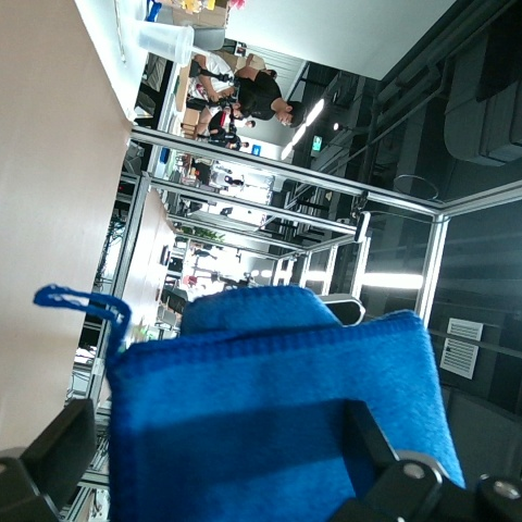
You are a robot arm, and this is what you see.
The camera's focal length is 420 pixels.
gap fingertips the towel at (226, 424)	2.4 cm
